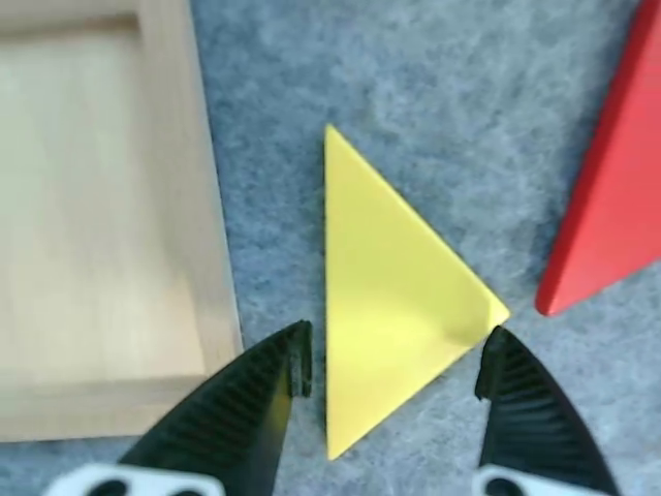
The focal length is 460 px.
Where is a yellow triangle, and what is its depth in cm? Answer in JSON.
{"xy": [407, 307], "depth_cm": 12.6}
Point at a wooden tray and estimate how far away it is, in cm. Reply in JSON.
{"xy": [118, 307], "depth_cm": 13.6}
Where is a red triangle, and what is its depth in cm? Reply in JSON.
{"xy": [609, 238], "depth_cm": 11.8}
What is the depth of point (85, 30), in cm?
11.5
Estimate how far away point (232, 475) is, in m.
0.077
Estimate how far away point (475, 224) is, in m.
0.128
